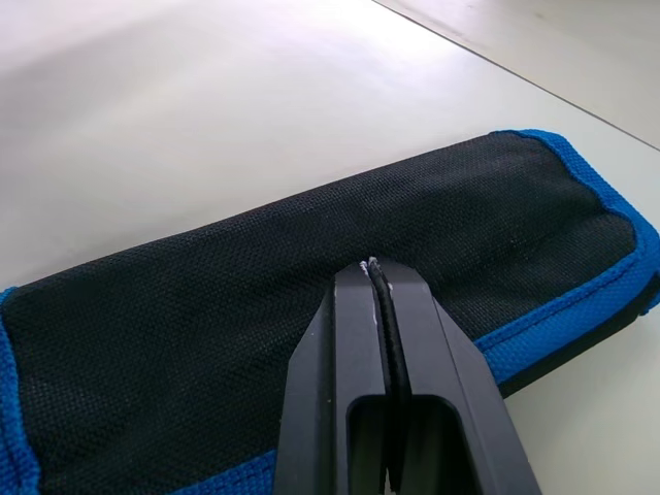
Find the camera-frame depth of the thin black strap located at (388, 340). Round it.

~6cm

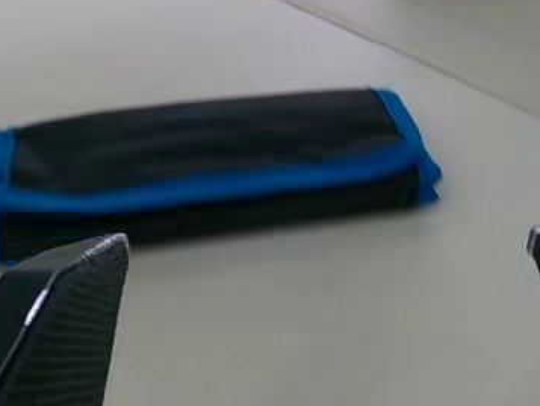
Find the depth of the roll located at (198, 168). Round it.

~21cm

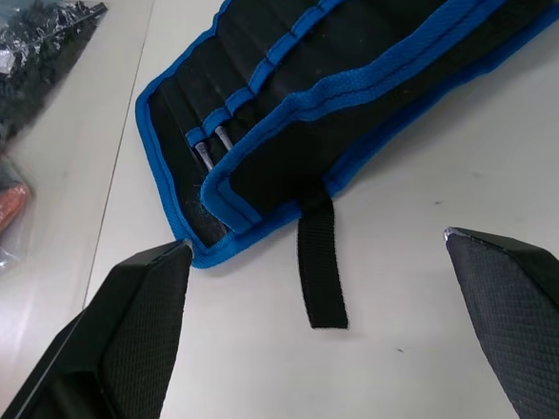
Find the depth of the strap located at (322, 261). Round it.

~16cm

